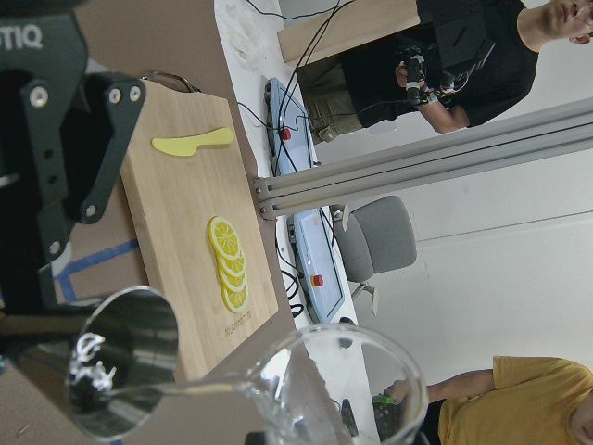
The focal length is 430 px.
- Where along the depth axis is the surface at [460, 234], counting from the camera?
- 2.47 meters
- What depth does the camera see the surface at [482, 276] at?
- 2.48 meters
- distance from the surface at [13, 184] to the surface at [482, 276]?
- 2.64 meters
